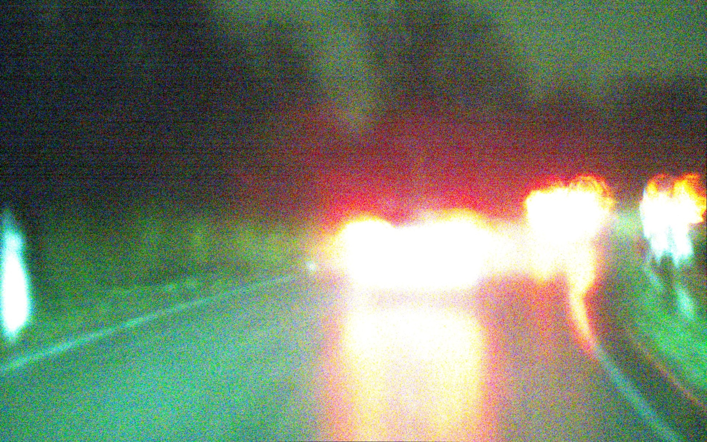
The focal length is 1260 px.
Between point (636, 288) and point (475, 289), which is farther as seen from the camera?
point (636, 288)

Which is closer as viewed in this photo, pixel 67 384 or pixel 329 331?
pixel 67 384

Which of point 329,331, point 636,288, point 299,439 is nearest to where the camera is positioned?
point 299,439

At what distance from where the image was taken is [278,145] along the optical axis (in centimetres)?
3585

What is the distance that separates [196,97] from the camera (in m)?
29.1

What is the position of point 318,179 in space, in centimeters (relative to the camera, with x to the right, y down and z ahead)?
(-108, -122, 4190)

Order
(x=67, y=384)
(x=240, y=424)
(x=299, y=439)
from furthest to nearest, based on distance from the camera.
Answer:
(x=67, y=384), (x=240, y=424), (x=299, y=439)

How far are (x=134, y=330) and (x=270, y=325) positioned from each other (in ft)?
4.91

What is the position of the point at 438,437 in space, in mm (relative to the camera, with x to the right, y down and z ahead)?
(551, 1381, 7926)

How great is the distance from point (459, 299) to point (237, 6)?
2136 cm

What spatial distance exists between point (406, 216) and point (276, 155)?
64.7 feet

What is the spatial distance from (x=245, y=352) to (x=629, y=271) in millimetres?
12269

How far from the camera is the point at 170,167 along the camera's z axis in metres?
37.2

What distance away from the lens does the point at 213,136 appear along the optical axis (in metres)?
31.9

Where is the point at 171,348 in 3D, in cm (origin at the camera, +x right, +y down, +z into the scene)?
(-175, 127, 1226)

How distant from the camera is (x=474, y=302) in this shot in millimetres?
16442

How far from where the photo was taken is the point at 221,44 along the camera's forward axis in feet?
99.9

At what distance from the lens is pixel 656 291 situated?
17.4 meters

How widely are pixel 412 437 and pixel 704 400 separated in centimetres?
289

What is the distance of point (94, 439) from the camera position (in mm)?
7706

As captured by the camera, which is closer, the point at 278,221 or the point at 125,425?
the point at 125,425

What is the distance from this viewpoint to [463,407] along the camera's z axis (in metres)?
9.00

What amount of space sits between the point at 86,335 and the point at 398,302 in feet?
15.0
